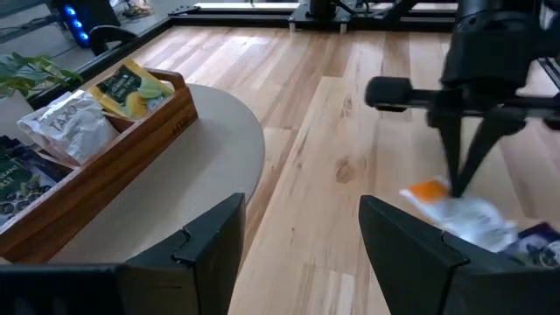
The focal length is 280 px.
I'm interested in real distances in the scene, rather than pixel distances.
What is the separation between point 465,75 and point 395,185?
11.2cm

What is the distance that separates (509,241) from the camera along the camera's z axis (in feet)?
0.724

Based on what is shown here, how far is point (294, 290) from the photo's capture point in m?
0.211

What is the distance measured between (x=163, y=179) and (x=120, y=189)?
4.4cm

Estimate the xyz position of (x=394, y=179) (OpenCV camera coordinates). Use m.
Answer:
(0.112, 0.020, 0.282)

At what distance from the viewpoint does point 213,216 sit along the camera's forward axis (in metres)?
0.082

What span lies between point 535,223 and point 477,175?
0.198 feet

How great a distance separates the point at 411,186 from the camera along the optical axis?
0.896ft

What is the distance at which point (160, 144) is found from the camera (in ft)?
1.106

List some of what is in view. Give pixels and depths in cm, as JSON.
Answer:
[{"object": "tray", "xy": [131, 150], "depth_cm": 30.1}]

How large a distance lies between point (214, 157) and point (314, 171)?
11.6 centimetres

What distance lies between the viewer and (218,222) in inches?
3.06

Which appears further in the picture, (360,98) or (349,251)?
(360,98)

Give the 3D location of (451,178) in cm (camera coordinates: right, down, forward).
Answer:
(15.5, 1.7, 25.6)

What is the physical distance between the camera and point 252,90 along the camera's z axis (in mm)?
434

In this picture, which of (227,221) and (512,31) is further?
(512,31)

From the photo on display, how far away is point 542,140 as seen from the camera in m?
0.303

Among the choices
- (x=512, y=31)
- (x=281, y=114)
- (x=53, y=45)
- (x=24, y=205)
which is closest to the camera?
(x=512, y=31)
